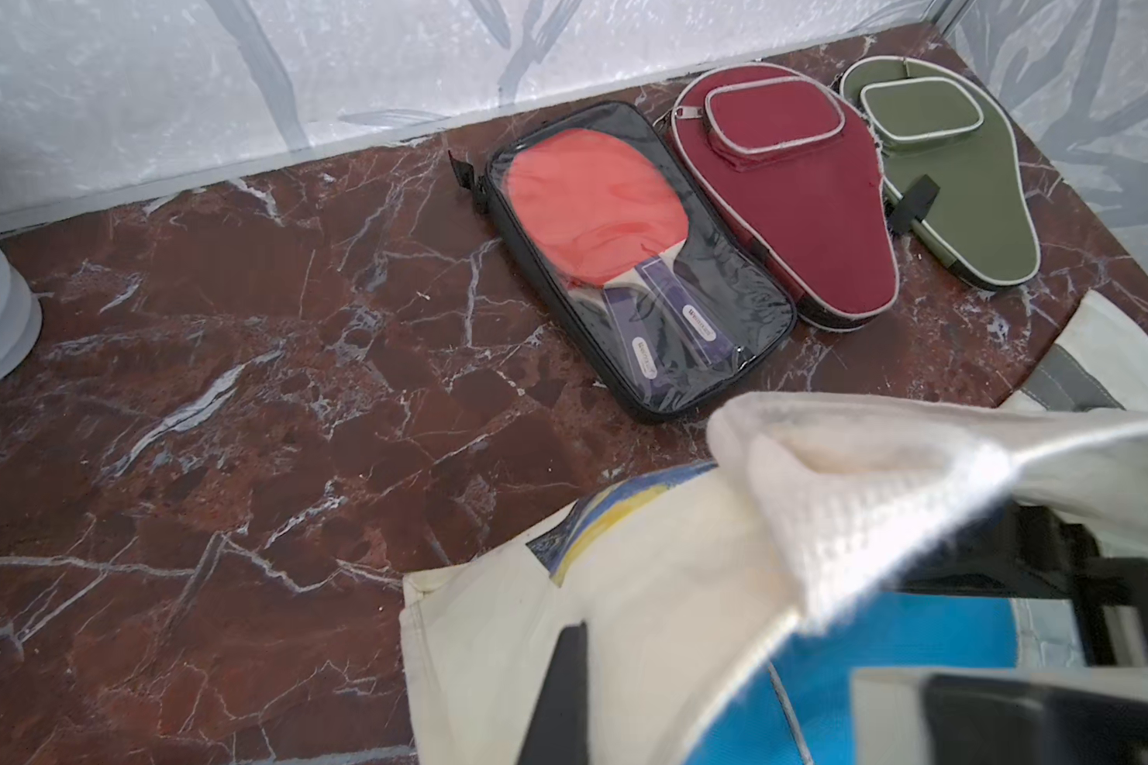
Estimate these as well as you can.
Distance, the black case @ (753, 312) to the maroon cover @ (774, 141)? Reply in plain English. The Euclidean distance from the black case @ (753, 312) to the maroon cover @ (774, 141) measures 173 mm.
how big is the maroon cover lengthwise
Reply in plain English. The physical length of the maroon cover comes to roughly 278 mm.
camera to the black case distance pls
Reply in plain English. Relative to the camera, the black case sits at a depth of 427 mm.
